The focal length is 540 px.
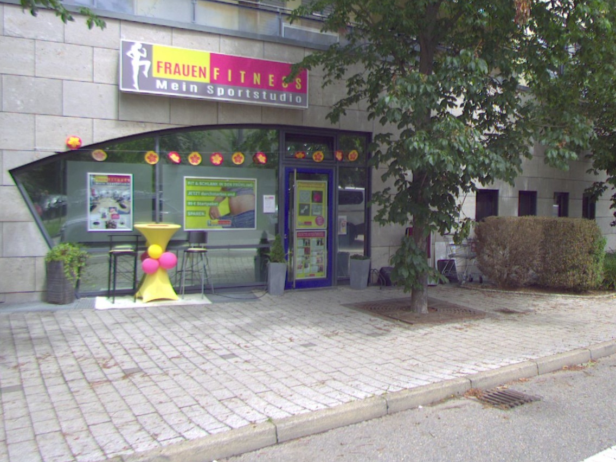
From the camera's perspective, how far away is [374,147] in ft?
28.2

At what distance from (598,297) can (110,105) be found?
8.88m

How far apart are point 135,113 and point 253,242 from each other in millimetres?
2772

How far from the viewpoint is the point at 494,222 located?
396 inches

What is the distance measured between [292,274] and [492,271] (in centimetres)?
389

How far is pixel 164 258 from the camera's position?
8621 mm

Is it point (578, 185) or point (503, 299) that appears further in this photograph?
point (578, 185)

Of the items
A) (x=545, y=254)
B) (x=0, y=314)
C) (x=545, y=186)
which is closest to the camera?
(x=0, y=314)

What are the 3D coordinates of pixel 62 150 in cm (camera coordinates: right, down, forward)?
(-365, -117, 867)

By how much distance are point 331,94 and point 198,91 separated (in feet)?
7.89

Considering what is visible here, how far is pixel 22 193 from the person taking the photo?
8.61 meters

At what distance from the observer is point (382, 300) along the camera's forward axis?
8.83m

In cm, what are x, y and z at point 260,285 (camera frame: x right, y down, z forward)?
(-82, 93, 981)

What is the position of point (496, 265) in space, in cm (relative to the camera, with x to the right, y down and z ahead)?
(368, 65, 1015)

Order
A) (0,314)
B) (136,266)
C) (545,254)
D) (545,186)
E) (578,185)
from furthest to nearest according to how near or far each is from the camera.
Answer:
(578,185), (545,186), (545,254), (136,266), (0,314)

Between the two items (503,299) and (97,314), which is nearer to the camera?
(97,314)

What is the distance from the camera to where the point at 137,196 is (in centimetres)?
910

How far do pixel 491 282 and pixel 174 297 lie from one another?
604cm

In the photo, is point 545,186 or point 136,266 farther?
point 545,186

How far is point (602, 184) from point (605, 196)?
1.44 feet

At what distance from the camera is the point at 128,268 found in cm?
858

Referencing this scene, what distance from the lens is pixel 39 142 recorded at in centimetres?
851

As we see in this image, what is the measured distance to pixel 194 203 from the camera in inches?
369
